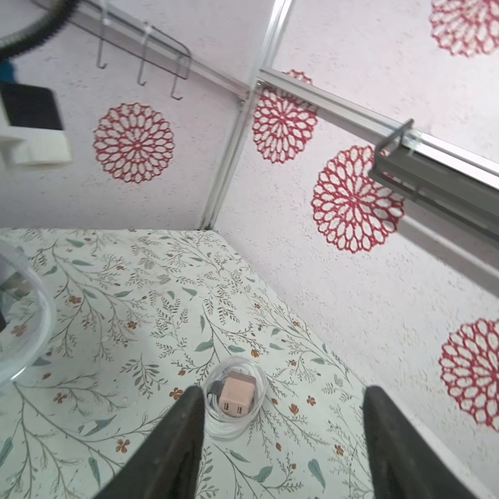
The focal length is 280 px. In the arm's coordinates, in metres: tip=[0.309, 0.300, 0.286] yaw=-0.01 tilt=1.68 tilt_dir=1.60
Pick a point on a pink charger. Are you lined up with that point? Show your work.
Pink charger: pixel (236, 396)
Going straight down, the gripper lands: below the image
Offset right in the image: about 0.021 m
Offset up in the image: about 0.214 m
Image right, in the arm's axes = (cos(yaw), sin(yaw)) = (cos(-0.01), sin(-0.01)) = (1.000, -0.010)
Image up, in the arm's axes = (-sin(yaw), cos(yaw)) = (0.010, 1.000)
Move = offset right * image right + offset up * image up = 0.021 * (1.000, -0.010) + 0.214 * (0.010, 1.000) = (0.023, 0.214) m
Target = tip + move = (0.309, 0.300) + (0.023, 0.214) = (0.332, 0.514) m
Distance to move = sqrt(0.023^2 + 0.214^2) = 0.215 m
Lined up (within 0.02 m)? 0.215 >= 0.02, so no
